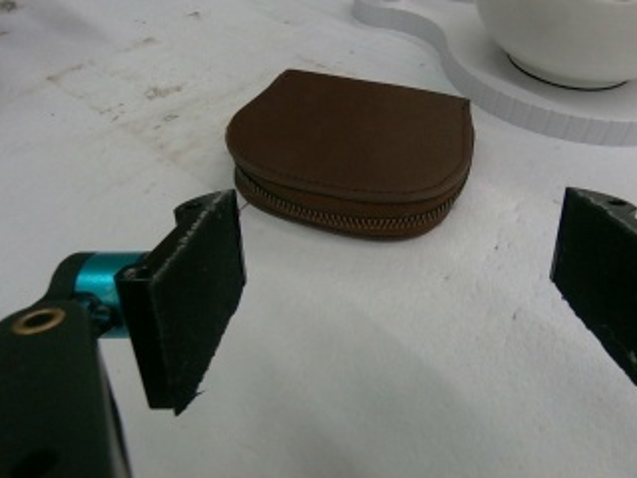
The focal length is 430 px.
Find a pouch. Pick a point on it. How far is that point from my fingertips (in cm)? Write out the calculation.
Where the fingertips would meet: at (397, 263), depth ≈ 11.2 cm
Pouch: at (351, 148), depth ≈ 17.9 cm
Forward = object depth - fingertip depth = 17.9 - 11.2 = 6.7 cm
Right of the fingertips ≈ -1.4 cm
Down from the fingertips ≈ -4.4 cm
Total distance = √(forward² + right² + down²) = √(6.7² + (-1.4)² + (-4.4)²) = 8.1 cm
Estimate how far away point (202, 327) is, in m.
0.087
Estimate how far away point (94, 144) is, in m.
0.224
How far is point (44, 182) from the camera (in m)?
0.204
